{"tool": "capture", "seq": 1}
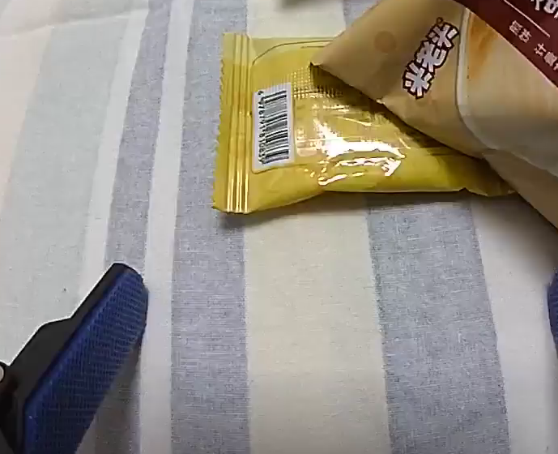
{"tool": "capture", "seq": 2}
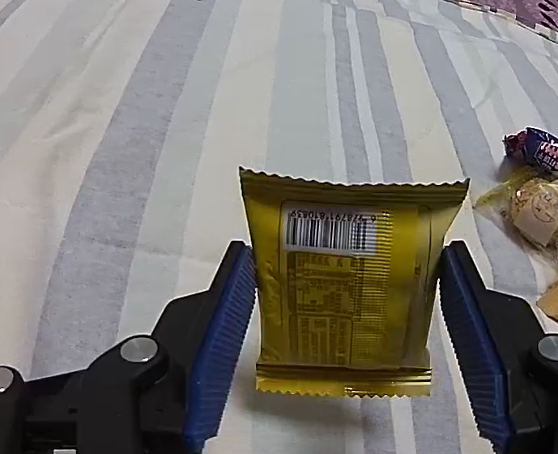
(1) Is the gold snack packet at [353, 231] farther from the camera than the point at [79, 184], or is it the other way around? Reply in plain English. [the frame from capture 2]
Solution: The point at [79, 184].
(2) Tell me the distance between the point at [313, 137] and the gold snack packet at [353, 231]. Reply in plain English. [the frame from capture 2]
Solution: It's about 15.2 cm.
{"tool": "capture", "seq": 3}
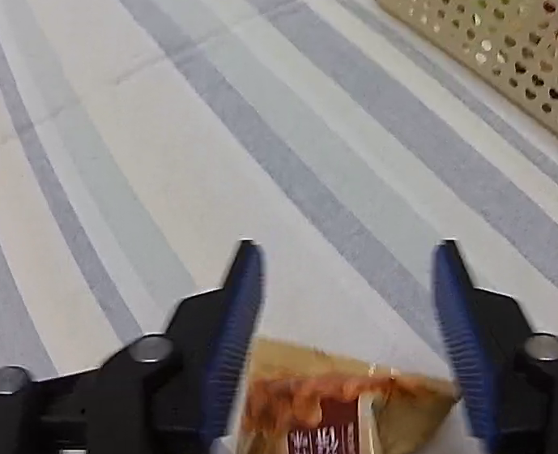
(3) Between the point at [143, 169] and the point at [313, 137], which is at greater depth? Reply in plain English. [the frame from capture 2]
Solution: The point at [313, 137], I'd say.
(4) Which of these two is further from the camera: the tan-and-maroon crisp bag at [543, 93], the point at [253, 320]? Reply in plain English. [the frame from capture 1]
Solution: the point at [253, 320]
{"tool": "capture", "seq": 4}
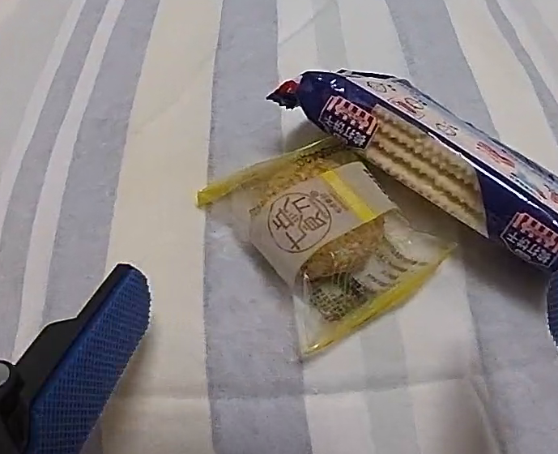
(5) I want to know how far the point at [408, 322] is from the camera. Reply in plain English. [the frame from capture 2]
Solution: 12.6 cm, roughly.
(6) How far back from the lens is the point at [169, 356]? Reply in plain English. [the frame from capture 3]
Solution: 8.1 cm from the camera.
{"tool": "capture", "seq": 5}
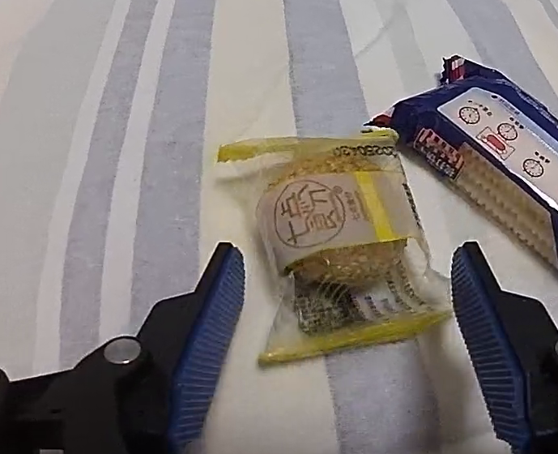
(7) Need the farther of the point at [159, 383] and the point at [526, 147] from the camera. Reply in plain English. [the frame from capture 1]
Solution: Looks like the point at [159, 383].
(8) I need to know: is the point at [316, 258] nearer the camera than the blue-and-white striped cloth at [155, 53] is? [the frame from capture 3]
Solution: yes
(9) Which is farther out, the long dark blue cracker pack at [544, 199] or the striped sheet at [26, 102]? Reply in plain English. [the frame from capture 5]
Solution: I'd go with the striped sheet.
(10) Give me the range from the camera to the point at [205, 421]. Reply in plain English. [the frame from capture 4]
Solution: Maybe 13.3 cm.
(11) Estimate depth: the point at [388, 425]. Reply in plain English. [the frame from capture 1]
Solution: Roughly 10.0 cm.
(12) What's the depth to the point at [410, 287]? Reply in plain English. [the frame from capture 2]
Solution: The camera is 12.0 cm from the point at [410, 287].
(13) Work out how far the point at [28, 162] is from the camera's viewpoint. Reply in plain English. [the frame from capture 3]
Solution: The camera is 23.5 cm from the point at [28, 162].
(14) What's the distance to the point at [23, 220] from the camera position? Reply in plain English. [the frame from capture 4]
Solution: It's about 15.4 cm away.
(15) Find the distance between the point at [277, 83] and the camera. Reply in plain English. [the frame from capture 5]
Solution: 17.8 cm from the camera.
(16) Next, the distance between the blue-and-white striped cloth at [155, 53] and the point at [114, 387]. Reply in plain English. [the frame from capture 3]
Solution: 23.7 cm or so.
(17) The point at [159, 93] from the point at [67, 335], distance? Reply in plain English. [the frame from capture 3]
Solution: I get 13.4 cm.
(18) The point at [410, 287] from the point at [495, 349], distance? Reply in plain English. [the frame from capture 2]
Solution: About 4.1 cm, straight-line.
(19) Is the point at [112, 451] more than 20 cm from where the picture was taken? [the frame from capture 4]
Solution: no
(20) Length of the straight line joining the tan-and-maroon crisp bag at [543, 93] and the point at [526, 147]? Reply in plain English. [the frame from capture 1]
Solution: That's roughly 1.2 cm.
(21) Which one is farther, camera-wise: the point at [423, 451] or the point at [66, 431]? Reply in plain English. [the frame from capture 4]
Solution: The point at [423, 451], I'd say.
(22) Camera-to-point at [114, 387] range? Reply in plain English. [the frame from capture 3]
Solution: 7.5 cm.
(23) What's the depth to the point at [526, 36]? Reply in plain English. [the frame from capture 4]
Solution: 23.9 cm or so.
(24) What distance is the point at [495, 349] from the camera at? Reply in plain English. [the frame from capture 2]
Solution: The point at [495, 349] sits about 7.9 cm away.
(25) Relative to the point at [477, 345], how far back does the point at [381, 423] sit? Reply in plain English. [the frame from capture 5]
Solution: Roughly 2.2 cm farther from the camera.
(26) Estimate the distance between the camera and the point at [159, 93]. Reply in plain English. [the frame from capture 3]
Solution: Depth: 25.6 cm.
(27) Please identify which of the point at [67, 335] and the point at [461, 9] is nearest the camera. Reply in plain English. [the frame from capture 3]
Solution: I'd say the point at [67, 335].
